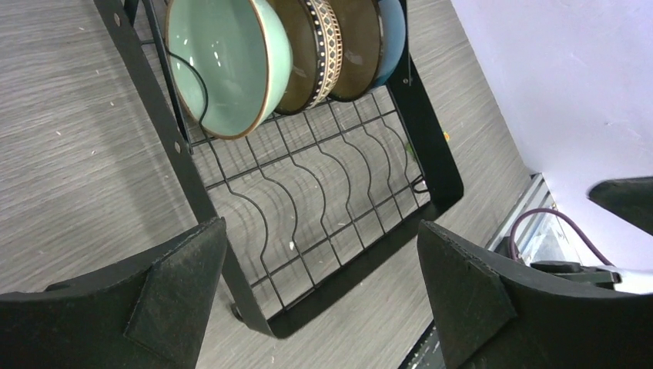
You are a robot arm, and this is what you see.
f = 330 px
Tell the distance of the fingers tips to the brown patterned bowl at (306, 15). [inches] 6.6 inches
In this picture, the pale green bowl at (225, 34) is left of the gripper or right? left
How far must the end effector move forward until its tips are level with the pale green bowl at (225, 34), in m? 0.171 meters
